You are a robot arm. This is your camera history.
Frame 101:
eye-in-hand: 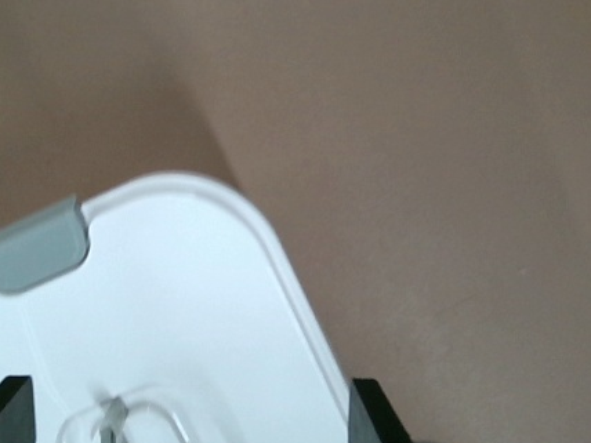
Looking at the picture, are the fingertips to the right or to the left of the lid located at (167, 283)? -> Right.
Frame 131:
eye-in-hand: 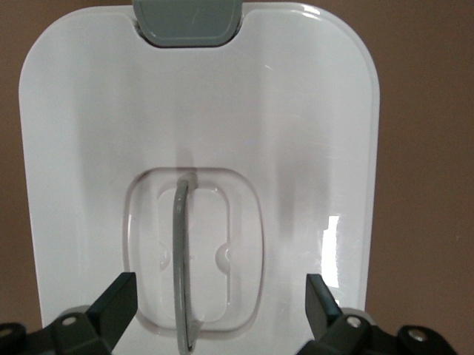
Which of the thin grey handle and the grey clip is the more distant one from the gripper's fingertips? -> The grey clip.
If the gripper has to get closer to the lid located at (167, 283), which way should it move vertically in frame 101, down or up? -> Up.
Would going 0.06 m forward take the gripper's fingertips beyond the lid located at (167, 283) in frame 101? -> Nope.
